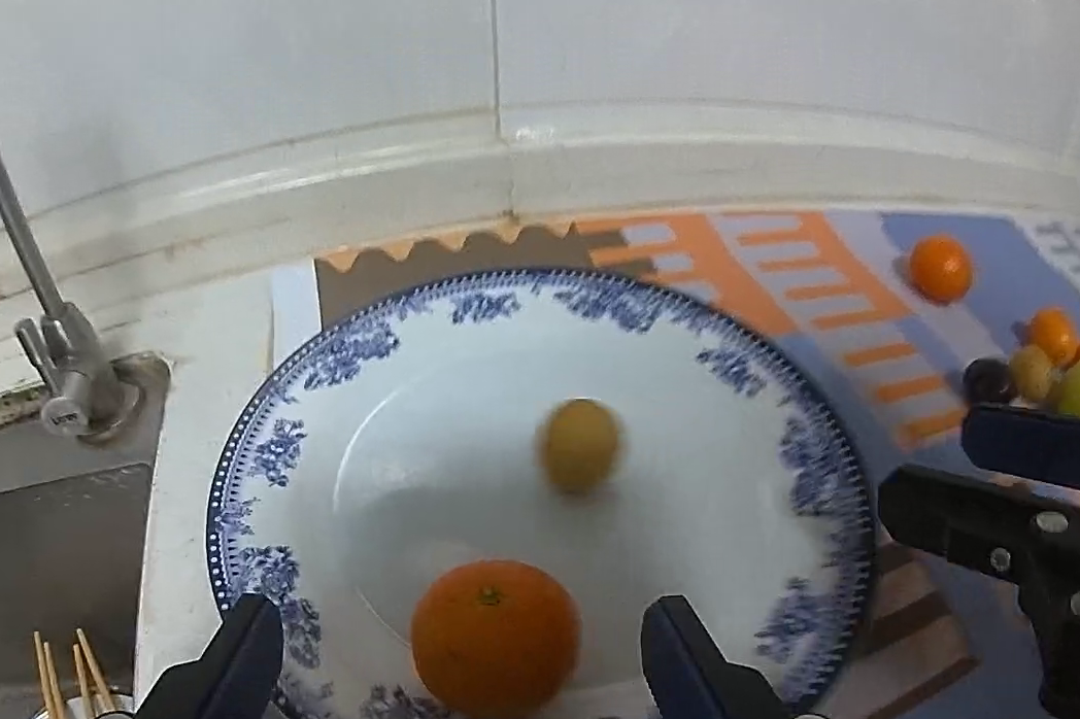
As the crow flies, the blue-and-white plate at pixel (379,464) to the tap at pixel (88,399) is 13 centimeters.
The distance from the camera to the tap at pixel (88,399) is 23 centimeters.
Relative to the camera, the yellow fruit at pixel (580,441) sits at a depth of 19 centimeters.
